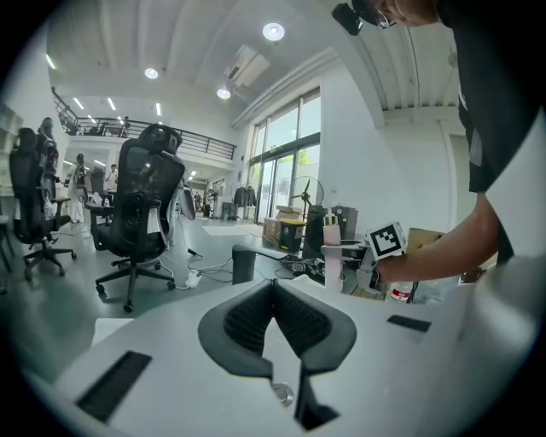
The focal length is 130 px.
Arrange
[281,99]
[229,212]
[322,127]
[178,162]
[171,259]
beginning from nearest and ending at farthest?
1. [178,162]
2. [171,259]
3. [322,127]
4. [281,99]
5. [229,212]

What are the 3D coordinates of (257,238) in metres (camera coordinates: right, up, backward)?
(-0.370, -0.522, -3.136)

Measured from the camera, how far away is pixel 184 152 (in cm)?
480.0

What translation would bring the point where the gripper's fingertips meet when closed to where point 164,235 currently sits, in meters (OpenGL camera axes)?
(-0.794, -0.076, -0.669)

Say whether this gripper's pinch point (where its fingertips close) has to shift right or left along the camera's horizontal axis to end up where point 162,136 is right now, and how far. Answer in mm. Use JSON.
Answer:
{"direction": "left", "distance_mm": 696}

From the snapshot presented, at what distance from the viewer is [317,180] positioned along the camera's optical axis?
2.87 metres

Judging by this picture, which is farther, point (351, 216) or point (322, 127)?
point (322, 127)

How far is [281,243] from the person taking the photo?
8.538ft

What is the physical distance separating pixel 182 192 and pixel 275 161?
377.0 centimetres

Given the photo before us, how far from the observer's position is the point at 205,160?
5521 millimetres

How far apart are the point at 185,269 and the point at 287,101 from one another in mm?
5952

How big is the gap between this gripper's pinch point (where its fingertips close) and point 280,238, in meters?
2.55

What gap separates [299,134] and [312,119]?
0.65 meters

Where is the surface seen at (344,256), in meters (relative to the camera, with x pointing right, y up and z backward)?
(0.161, -0.088, -0.262)

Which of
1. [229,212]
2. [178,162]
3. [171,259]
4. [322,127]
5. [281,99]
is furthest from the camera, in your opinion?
[229,212]

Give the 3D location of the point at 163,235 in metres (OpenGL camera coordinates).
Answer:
(-0.785, -0.129, -0.769)

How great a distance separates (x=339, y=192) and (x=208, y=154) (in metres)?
6.01

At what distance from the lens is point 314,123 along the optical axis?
329.0 centimetres

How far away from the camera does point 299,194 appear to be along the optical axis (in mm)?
3661

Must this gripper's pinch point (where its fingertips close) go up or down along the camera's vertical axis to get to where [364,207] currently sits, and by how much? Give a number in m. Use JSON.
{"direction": "up", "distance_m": 0.228}

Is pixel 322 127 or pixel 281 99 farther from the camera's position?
pixel 281 99

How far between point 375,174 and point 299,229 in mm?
1755

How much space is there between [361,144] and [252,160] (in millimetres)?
4749

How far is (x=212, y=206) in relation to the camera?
6.45m

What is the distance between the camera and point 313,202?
9.971ft

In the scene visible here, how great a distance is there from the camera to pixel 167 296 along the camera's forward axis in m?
0.75

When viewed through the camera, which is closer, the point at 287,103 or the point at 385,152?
the point at 385,152
